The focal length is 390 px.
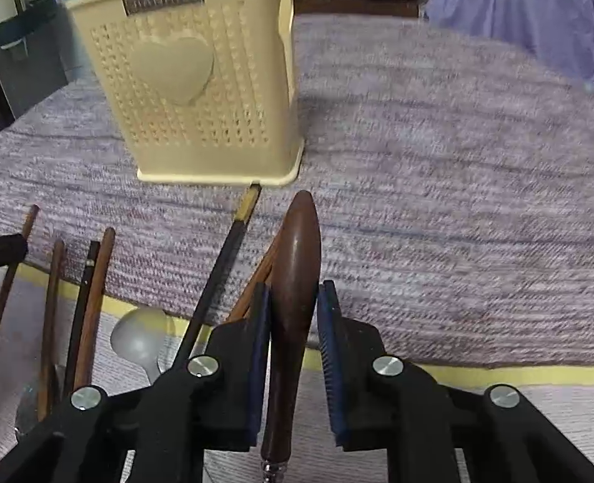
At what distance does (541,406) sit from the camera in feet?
0.479

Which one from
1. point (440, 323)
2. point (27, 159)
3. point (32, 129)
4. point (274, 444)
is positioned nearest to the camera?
point (274, 444)

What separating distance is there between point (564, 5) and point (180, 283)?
2.792ft

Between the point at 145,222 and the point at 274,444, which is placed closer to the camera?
the point at 274,444

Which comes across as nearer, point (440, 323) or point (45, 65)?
point (440, 323)

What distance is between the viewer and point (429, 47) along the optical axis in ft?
1.367

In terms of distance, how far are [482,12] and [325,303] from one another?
0.710 meters

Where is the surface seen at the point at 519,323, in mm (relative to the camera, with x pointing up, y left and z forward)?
(-47, -119, 179)

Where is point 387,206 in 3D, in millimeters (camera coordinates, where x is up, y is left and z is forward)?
(22, -60, 249)

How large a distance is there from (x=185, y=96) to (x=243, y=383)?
200 millimetres

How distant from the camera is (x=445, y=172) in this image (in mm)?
262

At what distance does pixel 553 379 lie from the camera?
15.3cm

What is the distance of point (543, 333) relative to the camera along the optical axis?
0.171m

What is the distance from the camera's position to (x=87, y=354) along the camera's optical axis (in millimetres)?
186

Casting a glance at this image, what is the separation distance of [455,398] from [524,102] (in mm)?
356

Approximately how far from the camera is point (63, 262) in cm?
23.9

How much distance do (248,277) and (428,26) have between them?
471 mm

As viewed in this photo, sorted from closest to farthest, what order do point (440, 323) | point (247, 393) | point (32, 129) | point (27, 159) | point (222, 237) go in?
1. point (247, 393)
2. point (440, 323)
3. point (222, 237)
4. point (27, 159)
5. point (32, 129)

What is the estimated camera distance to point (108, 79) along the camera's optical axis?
0.220m

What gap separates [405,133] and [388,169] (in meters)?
0.053

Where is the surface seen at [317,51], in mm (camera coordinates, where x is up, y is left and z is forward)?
(233, -26, 432)

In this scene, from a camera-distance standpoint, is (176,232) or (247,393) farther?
(176,232)

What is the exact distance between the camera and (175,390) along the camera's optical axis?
0.070 m
